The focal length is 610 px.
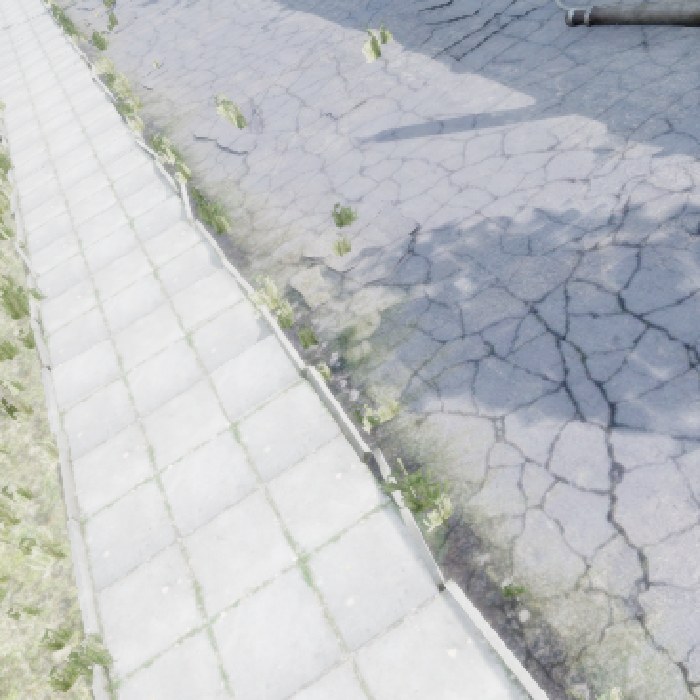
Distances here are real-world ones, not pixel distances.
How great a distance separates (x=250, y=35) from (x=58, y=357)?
35.1 feet

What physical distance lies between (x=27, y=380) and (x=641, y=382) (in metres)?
8.12

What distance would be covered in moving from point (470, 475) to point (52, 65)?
21.7 metres

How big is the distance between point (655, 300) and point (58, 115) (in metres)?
16.5

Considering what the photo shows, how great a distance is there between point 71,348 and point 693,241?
8.24 metres

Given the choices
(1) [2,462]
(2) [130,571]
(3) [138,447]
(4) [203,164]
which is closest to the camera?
(2) [130,571]

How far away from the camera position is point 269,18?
53.4ft

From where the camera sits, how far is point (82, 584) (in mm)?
5901

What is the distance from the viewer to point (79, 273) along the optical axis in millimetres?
10573

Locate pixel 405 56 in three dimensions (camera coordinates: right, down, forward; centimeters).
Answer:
(103, -549, 1194)

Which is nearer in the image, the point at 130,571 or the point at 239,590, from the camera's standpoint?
the point at 239,590

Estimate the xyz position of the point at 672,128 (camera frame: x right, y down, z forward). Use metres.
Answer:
(4.00, -2.72, 7.86)

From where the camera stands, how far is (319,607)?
5104 mm

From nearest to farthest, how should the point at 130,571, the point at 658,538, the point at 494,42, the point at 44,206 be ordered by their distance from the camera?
1. the point at 658,538
2. the point at 130,571
3. the point at 494,42
4. the point at 44,206

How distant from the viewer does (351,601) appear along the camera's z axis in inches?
199

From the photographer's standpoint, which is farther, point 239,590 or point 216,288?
point 216,288

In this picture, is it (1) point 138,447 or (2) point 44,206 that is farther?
(2) point 44,206

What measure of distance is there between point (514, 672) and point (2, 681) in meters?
4.81

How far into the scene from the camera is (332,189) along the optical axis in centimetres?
960

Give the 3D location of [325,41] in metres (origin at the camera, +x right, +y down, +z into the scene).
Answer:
(-0.56, -6.72, 13.87)

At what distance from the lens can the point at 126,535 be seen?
633cm

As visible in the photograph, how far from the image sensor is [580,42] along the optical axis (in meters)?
10.0

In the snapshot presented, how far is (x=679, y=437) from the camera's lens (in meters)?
5.11
